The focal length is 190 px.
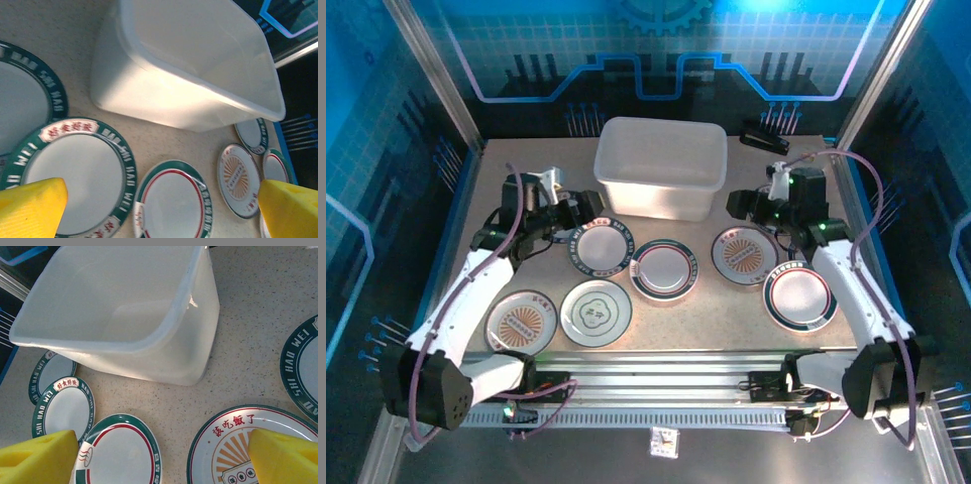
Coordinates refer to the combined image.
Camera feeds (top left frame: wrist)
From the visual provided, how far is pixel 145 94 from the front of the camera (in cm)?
26.5

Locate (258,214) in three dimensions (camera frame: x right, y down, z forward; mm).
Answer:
(251, 243, 485)

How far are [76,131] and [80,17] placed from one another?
23.4 cm

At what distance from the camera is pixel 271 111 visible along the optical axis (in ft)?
1.031

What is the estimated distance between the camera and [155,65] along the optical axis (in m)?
0.187

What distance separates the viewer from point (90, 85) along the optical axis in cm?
33.4

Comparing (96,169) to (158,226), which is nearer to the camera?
(96,169)

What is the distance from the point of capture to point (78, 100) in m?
0.314

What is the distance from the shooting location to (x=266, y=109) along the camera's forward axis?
0.305 metres

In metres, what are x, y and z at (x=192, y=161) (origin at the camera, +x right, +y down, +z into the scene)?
(0.074, 0.093, 0.421)

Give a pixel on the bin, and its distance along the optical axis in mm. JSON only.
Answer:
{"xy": [188, 64], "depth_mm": 499}

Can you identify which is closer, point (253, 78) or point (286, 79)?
point (253, 78)

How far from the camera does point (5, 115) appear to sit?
0.820 feet

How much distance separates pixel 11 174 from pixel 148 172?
189 mm

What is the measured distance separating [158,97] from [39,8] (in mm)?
260

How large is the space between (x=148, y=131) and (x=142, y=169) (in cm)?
7.3

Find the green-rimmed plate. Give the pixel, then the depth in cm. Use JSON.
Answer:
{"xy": [69, 181], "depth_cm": 27.1}

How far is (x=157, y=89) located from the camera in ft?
0.823

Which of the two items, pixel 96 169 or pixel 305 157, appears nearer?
pixel 96 169
